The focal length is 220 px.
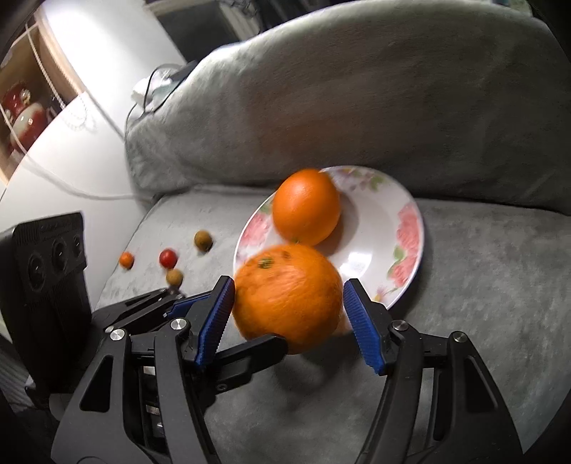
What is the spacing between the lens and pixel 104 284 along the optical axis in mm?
406

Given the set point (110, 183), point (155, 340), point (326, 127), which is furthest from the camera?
point (110, 183)

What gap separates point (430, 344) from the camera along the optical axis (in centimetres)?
6.3

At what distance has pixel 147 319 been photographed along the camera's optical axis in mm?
121

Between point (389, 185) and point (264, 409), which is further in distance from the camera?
point (389, 185)

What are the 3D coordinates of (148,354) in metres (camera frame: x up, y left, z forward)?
(-0.049, 0.052, 0.060)

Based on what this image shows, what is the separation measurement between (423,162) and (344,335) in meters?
0.172

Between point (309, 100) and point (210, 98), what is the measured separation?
0.384 feet

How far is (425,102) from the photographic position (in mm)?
128

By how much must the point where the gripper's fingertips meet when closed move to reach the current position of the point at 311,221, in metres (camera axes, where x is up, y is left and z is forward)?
(0.040, -0.020, 0.058)

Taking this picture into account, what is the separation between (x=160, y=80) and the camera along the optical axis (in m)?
0.300

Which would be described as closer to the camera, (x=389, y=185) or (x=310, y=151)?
(x=389, y=185)

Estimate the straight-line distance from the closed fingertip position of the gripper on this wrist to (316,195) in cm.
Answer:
8.9

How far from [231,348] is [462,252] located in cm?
19.2

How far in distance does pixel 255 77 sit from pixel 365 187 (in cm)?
15.3

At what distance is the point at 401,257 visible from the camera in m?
0.154

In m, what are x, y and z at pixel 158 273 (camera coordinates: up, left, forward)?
(-0.082, 0.218, 0.323)

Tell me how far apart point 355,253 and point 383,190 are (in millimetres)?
67

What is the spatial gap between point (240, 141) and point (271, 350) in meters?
0.224

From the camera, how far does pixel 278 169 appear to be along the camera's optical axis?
265 mm

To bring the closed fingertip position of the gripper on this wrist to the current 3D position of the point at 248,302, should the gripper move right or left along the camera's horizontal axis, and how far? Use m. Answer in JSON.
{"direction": "left", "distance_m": 0.021}

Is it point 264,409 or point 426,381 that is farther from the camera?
point 264,409

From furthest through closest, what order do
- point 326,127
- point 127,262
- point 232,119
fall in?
point 127,262 > point 232,119 > point 326,127

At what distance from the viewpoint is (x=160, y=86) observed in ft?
0.892

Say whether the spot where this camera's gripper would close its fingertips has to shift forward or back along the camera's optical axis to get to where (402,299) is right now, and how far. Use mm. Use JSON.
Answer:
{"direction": "forward", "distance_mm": 24}

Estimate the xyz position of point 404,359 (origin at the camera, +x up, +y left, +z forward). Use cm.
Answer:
(-4.2, -3.7, 5.3)

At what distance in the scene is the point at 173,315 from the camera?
13.2cm
